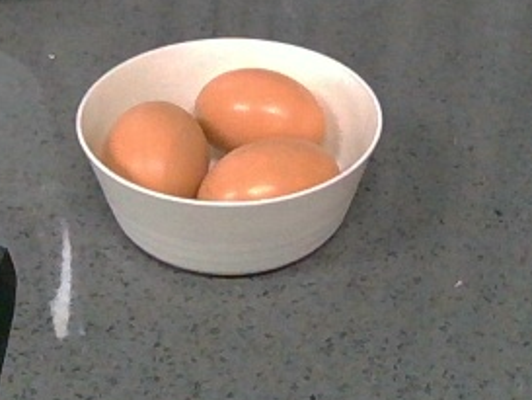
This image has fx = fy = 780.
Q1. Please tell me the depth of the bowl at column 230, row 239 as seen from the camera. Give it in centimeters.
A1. 26.9 centimeters

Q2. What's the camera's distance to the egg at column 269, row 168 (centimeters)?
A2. 27.7 centimeters

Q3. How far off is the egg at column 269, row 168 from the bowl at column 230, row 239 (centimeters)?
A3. 2.8 centimeters

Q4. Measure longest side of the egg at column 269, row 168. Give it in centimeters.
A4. 4.9 centimeters

